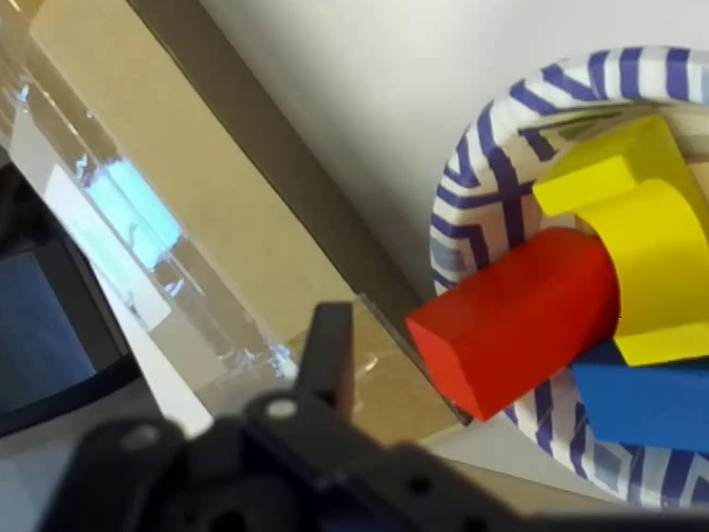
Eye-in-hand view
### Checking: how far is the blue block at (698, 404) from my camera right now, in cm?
~22 cm

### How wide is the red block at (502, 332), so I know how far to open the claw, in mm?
~37 mm

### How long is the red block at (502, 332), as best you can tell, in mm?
~62 mm

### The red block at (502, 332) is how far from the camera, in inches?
~9 in

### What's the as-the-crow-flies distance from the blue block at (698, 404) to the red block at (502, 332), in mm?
~57 mm

